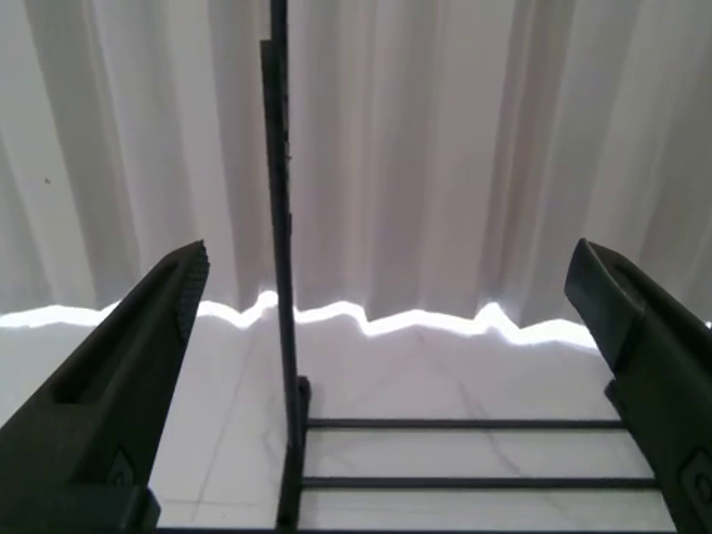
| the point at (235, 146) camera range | 1.08 metres |
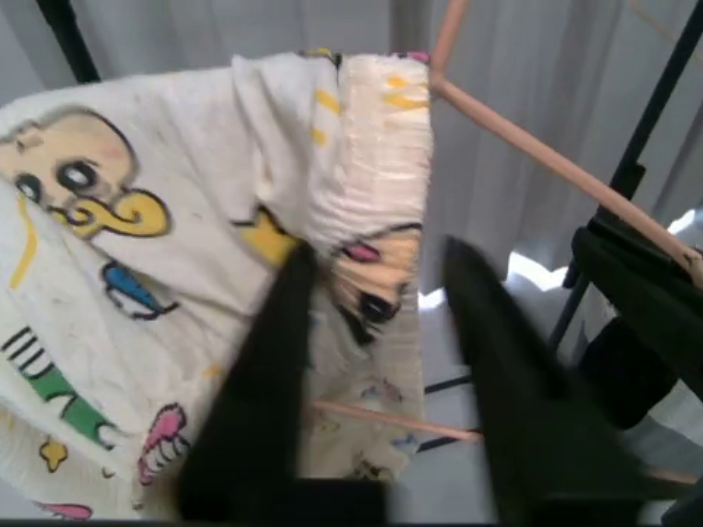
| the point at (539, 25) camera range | 0.96 metres |
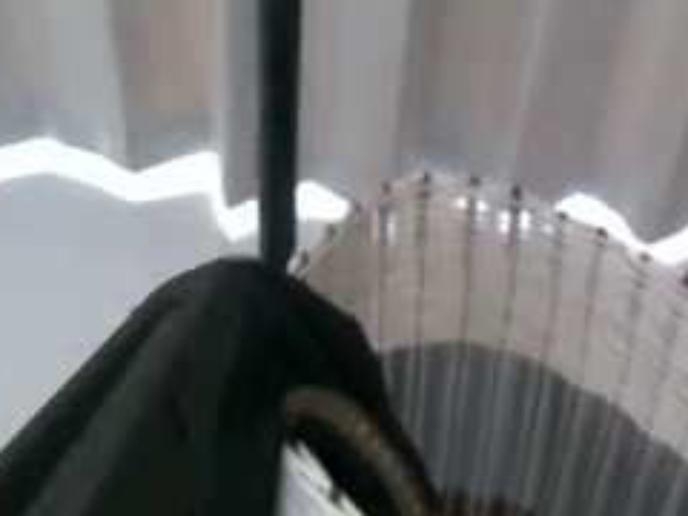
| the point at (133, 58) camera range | 1.07 metres |
